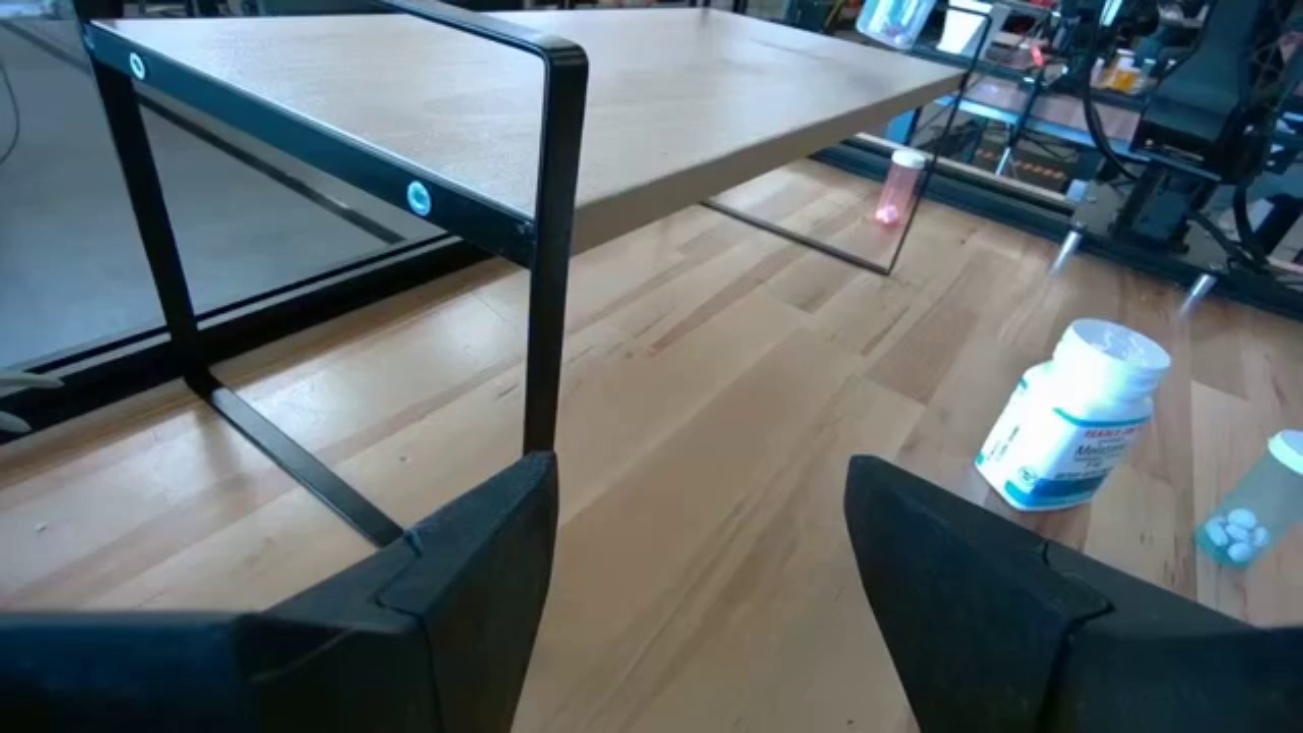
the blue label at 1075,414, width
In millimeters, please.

52 millimetres

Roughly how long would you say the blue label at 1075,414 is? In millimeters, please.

91 millimetres

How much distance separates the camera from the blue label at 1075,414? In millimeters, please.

271 millimetres

